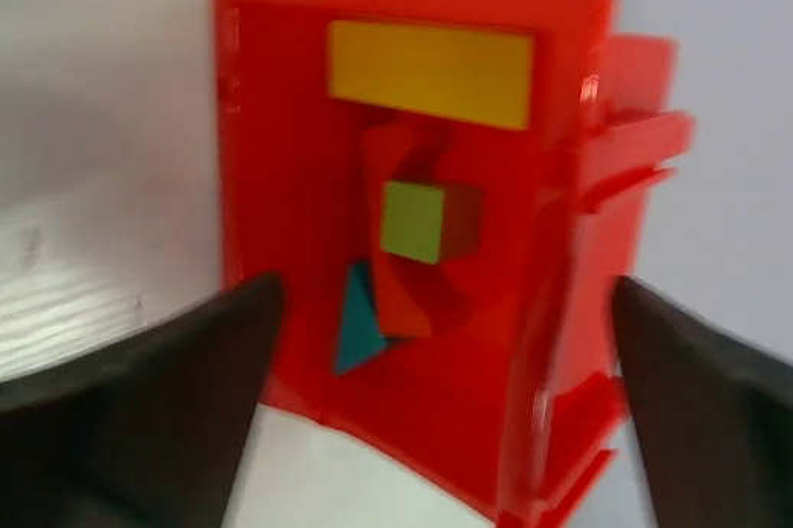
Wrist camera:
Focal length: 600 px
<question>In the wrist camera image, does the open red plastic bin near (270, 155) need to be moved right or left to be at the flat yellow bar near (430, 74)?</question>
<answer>right</answer>
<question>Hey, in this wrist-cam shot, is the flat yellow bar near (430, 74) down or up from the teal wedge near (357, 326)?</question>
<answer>up</answer>
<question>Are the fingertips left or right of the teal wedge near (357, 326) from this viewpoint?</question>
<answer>right</answer>
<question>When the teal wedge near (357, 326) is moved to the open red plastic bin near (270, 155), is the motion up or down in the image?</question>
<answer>up</answer>
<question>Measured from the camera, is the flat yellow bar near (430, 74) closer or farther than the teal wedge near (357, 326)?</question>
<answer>closer</answer>
